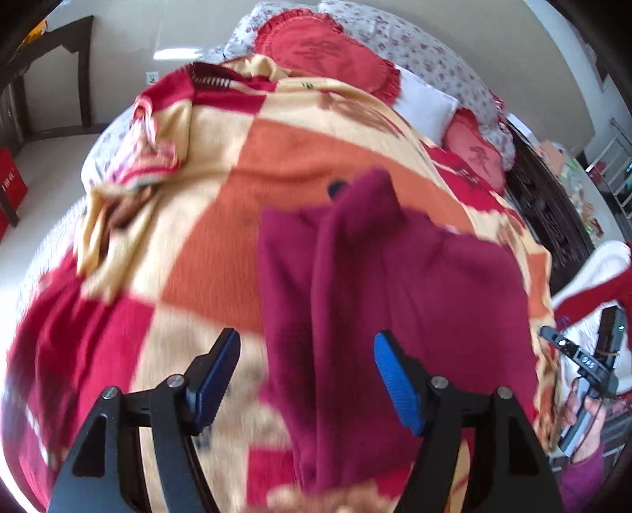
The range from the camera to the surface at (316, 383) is 14 cm.
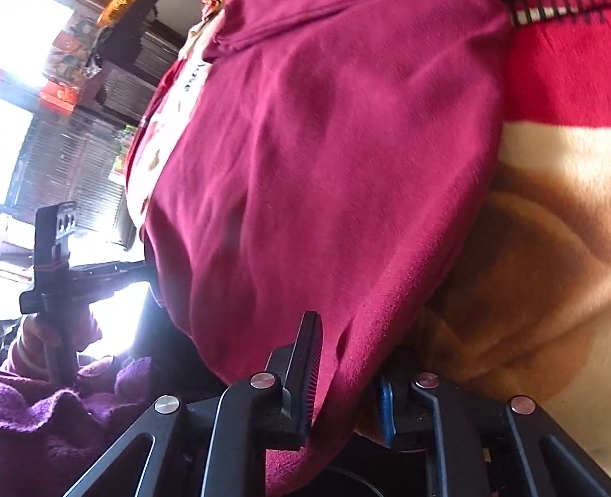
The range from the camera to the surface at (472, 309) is 11 cm.
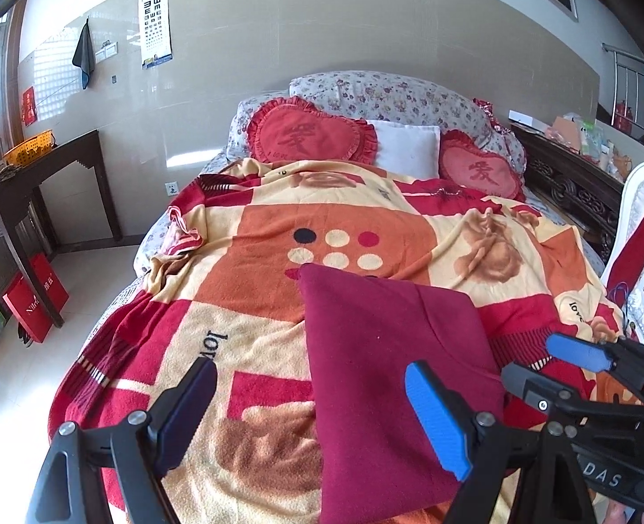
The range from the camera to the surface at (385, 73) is 92 cm.
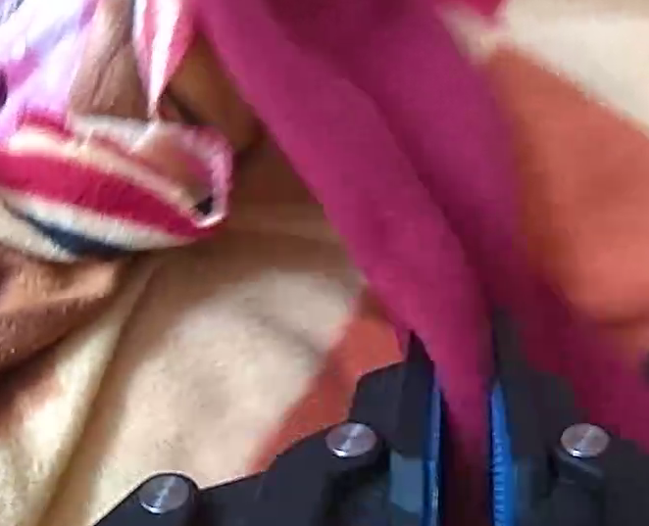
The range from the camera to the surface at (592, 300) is 17 cm.
